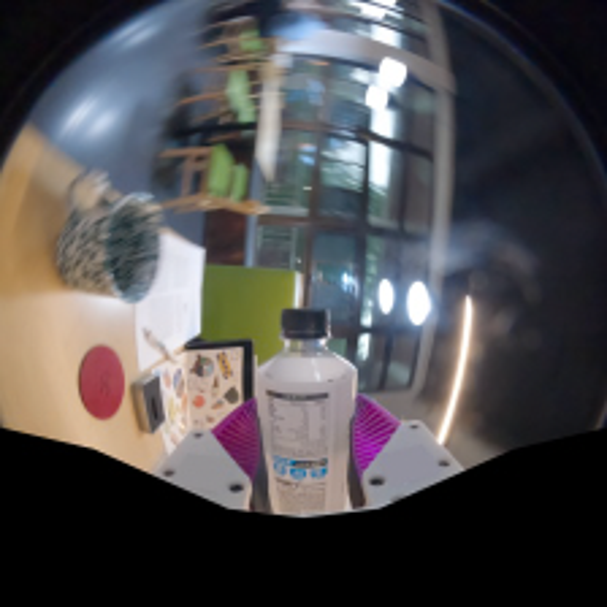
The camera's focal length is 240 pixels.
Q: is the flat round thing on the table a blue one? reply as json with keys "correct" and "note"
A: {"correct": false, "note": "the flat round thing on the table is red, not blue"}
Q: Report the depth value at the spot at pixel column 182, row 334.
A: roughly 0.46 metres
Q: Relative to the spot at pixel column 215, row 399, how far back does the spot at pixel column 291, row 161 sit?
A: roughly 2.10 metres
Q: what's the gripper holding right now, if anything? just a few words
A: a plastic bottle
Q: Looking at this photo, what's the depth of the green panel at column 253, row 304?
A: roughly 1.11 metres
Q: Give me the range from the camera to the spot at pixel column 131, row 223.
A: roughly 0.15 metres
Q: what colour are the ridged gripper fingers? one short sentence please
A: the ridged gripper fingers are bright purple.
